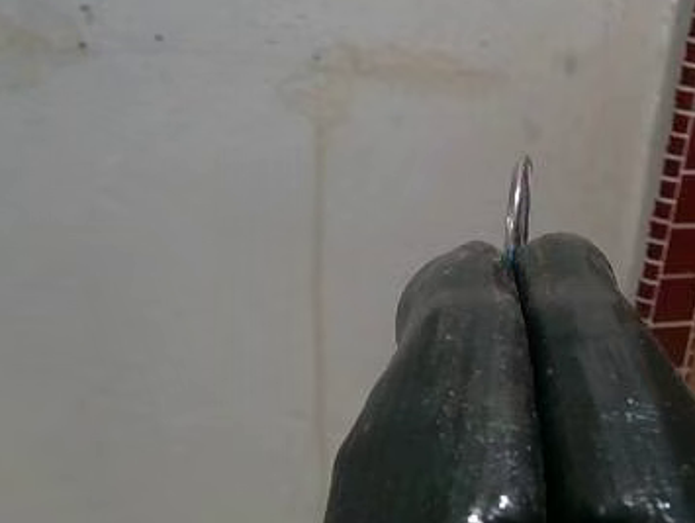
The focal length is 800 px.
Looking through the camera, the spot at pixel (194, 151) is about 62.1 cm away.
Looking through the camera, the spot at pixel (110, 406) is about 70.0 cm away.
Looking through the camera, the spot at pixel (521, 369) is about 6.9 cm away.
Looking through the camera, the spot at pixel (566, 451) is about 6.2 cm away.
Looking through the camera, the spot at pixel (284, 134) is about 62.2 cm away.
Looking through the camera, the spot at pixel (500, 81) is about 62.0 cm away.
